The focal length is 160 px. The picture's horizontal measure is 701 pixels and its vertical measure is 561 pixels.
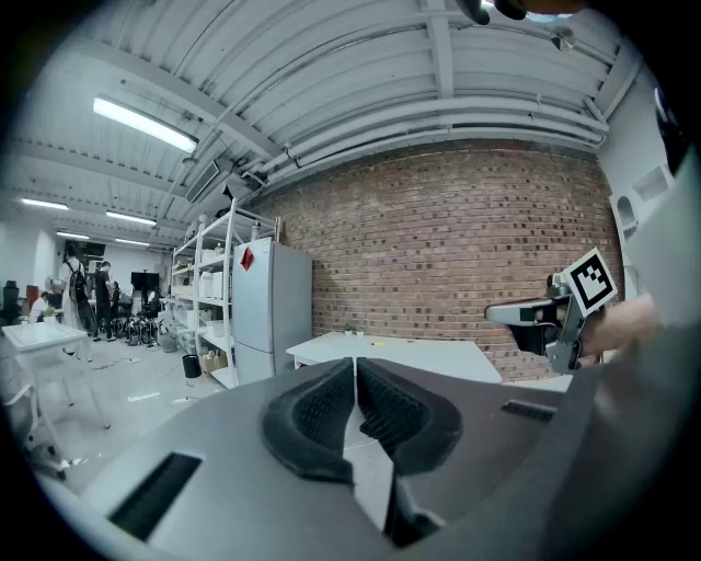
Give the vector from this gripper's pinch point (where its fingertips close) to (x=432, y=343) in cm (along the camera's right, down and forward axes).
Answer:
(58.9, 41.4, 98.6)

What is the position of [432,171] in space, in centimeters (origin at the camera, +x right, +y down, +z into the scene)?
(71.6, -95.6, 121.2)

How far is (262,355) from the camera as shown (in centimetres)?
107.2

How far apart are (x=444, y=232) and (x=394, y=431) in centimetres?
139.2

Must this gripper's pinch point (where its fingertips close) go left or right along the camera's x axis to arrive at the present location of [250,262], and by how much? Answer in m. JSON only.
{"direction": "left", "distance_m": 0.780}

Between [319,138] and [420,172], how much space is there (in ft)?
3.135

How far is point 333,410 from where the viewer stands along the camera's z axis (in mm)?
79

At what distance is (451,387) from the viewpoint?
2.43 inches

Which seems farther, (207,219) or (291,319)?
(207,219)

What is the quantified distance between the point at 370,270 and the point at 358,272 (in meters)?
0.112

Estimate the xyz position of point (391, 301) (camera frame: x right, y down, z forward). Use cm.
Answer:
(33.5, 18.0, 132.2)

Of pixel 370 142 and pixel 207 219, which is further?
pixel 207 219

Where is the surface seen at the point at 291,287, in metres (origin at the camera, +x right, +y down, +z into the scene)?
(-0.482, 0.063, 1.309)

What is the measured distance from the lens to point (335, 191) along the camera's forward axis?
1.593m

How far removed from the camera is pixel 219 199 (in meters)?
2.002

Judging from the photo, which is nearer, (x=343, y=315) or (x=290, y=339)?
(x=290, y=339)

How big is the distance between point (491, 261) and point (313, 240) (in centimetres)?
160.2

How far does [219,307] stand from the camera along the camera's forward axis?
6.608 ft

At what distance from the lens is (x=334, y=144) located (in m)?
1.309

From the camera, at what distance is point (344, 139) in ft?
4.182

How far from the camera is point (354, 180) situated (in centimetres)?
151.5

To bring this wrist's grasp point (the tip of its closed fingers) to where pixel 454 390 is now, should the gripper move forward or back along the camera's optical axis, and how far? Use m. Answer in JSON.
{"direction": "back", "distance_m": 0.051}

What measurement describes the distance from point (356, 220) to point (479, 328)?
53.86 inches

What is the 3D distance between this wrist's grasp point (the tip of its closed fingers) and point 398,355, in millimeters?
951

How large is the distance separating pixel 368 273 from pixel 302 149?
1348 mm
